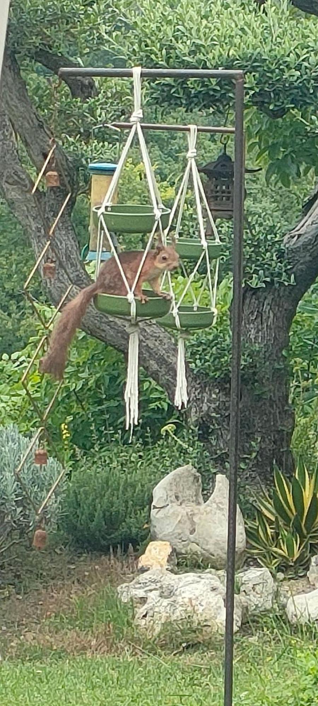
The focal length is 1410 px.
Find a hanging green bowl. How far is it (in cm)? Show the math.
Location: (130, 218)
Opposite edges: (92, 216), (168, 219)
Size in the image = √((168 − 92)² + (219 − 216)²) = 76 px
True size ≈ 18.7 cm
Depth = focal length × true size / size in the image = 1410 × 18.7 / 76 = 346.9 cm
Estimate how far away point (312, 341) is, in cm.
516.3
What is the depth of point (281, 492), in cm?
508.8
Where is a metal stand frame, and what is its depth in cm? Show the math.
Location: (236, 300)
Opposite edges: (192, 73), (231, 701)
Size in the image = √((231 − 192)² + (701 − 73)²) = 629 px
True size ≈ 161.0 cm
Depth = focal length × true size / size in the image = 1410 × 161.0 / 629 = 360.9 cm
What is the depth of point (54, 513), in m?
5.092
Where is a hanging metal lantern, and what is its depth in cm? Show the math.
Location: (220, 185)
Opposite edges: (219, 217), (222, 151)
Size in the image = √((222 − 219)² + (217 − 151)²) = 66 px
True size ≈ 21.9 cm
Depth = focal length × true size / size in the image = 1410 × 21.9 / 66 = 467.9 cm
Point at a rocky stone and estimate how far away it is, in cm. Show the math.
Location: (178, 601)
Opposite edges: (118, 591), (241, 608)
Size in the image = √((241 − 118)² + (608 − 591)²) = 124 px
True size ≈ 42.8 cm
Depth = focal length × true size / size in the image = 1410 × 42.8 / 124 = 486.7 cm
